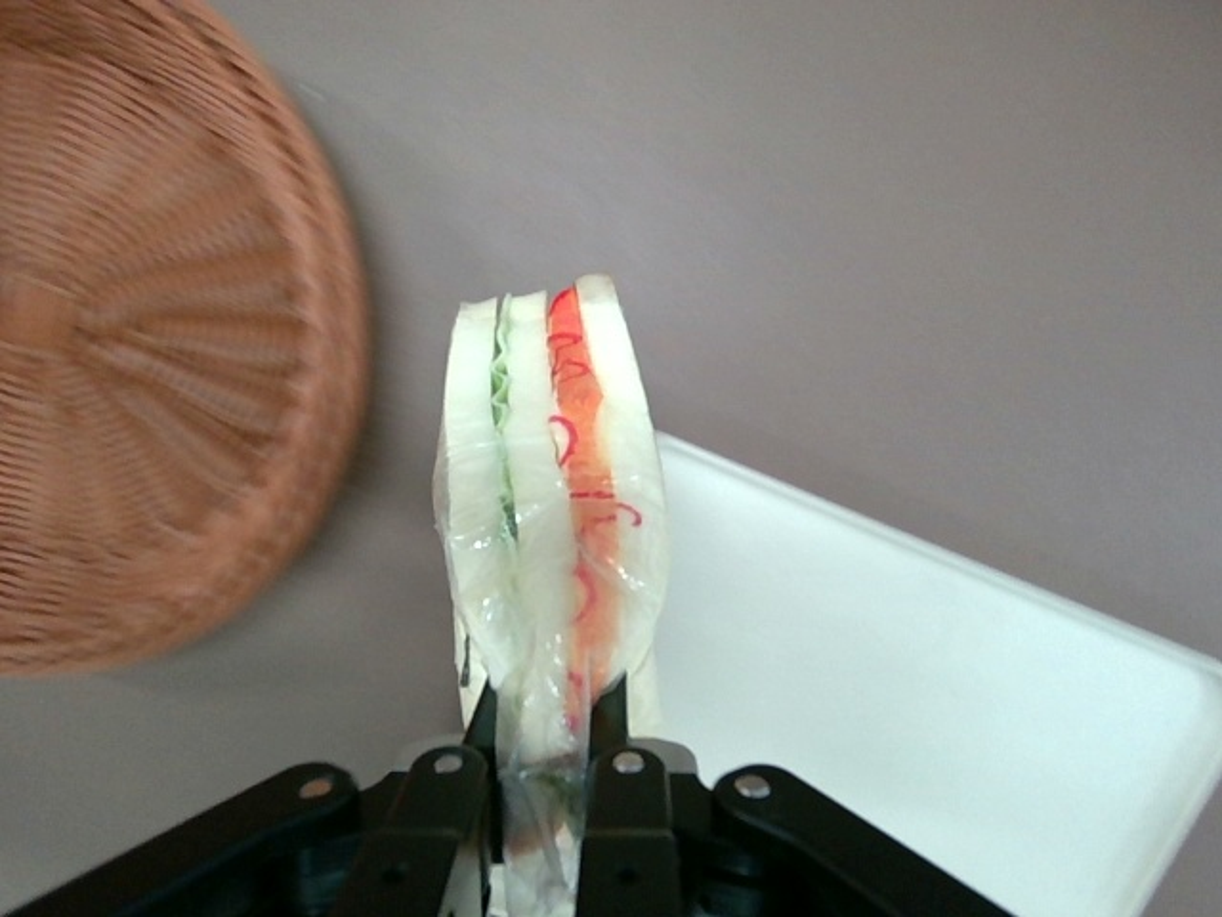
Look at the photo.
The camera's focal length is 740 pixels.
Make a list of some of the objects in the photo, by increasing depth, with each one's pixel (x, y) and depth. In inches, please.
1. brown wicker basket: [184, 319], 12.9 in
2. white rectangular tray: [1054, 755], 15.7 in

